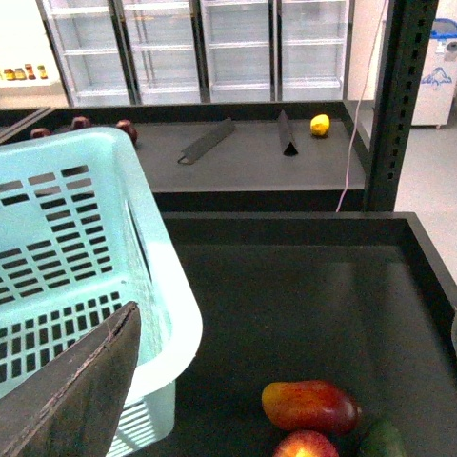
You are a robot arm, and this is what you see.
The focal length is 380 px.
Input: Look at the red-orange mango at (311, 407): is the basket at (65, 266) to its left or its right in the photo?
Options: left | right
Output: left
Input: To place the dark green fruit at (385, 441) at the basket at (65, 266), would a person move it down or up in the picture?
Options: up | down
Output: up
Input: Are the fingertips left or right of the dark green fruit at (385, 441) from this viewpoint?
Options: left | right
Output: left
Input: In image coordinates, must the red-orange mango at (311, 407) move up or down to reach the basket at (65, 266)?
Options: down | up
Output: up
